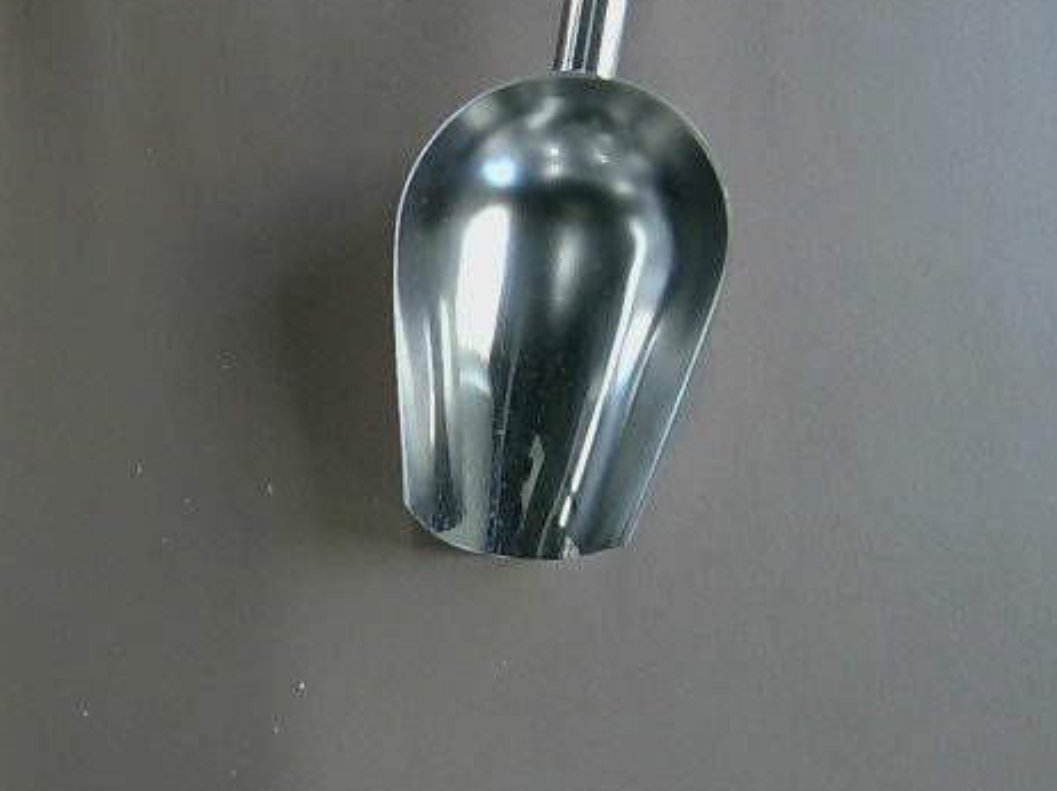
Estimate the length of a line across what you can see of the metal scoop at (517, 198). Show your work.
Actual size ~ 9.2 cm
Edge pixels: (401, 198), (724, 198)
Apparent size = 724 - 401 = 323 px
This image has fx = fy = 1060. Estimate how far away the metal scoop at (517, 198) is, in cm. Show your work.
Depth = focal length * actual size / apparent size = 1060 * 9.2 / 323 = 30.2 cm
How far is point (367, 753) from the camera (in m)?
0.334
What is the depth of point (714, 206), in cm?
30.1
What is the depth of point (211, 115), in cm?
35.0
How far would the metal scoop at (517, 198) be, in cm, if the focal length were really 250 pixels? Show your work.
Depth = focal length * actual size / apparent size = 250 * 9.2 / 323 = 7.1 cm
